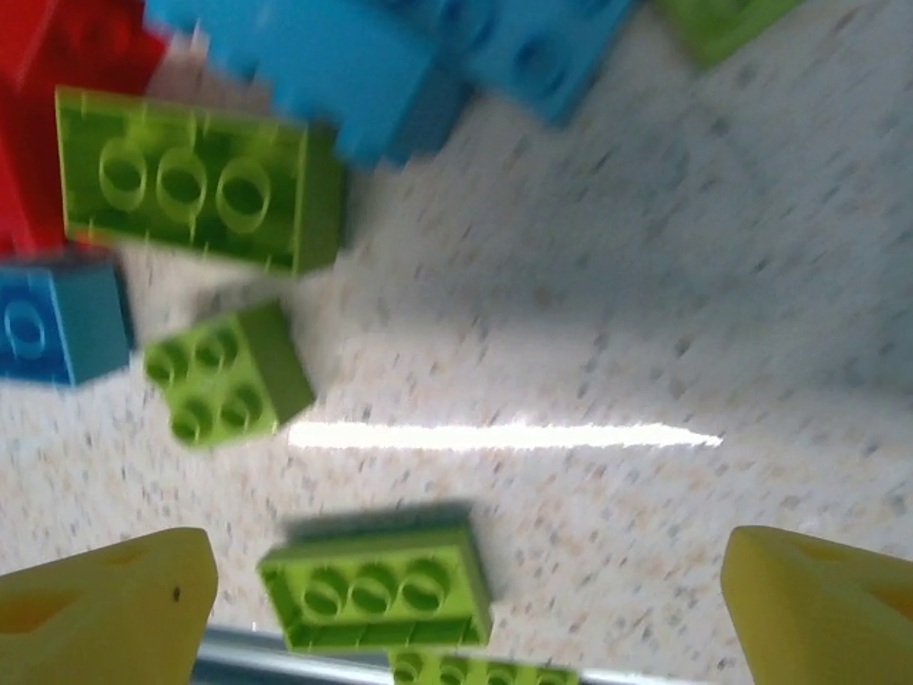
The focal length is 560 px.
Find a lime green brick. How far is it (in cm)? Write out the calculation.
Location: (246, 189)
Edges: (62, 161), (342, 207)
Size in pixels = sqrt((342 - 62)^2 + (207 - 161)^2) = 284 px
True size: about 6.5 cm
Distance = focal length * true size / size in pixels = 560 * 6.5 / 284 = 12.8 cm
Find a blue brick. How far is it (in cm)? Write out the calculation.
Location: (64, 334)
Edges: (65, 257), (65, 384)
Size in pixels = 384 - 257 = 127 px
True size: about 3.5 cm
Distance = focal length * true size / size in pixels = 560 * 3.5 / 127 = 15.4 cm
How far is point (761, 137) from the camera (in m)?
0.11
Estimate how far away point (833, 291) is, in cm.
11.7
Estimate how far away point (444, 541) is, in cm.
14.9
